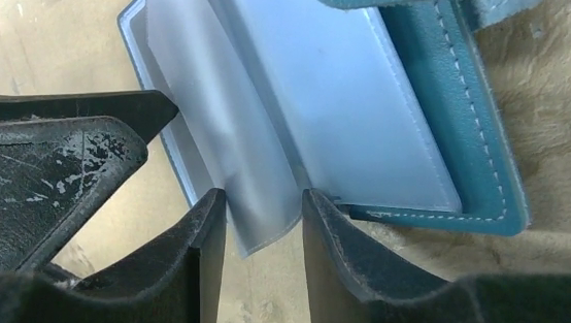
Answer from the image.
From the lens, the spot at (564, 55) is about 9.5 centimetres away.
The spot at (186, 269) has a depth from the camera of 8.2 centimetres.
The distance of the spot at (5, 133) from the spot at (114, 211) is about 20.7 centimetres.
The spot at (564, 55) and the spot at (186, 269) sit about 8.9 centimetres from each other.
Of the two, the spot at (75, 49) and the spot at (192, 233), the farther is the spot at (75, 49).
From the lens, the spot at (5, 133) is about 9.6 centimetres away.
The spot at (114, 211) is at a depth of 29.2 centimetres.
